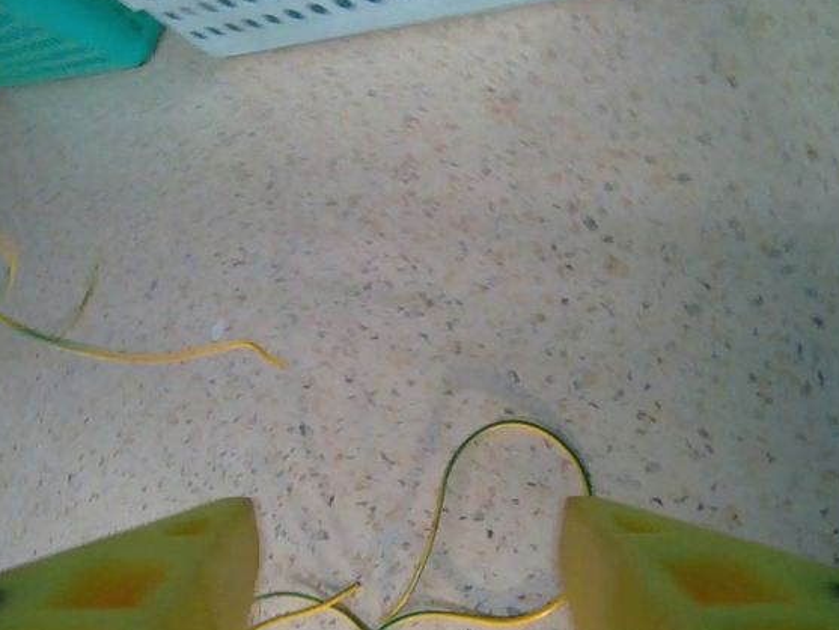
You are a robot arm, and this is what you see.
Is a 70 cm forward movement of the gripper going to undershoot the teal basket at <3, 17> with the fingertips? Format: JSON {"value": false}
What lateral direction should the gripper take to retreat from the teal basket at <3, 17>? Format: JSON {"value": "right"}
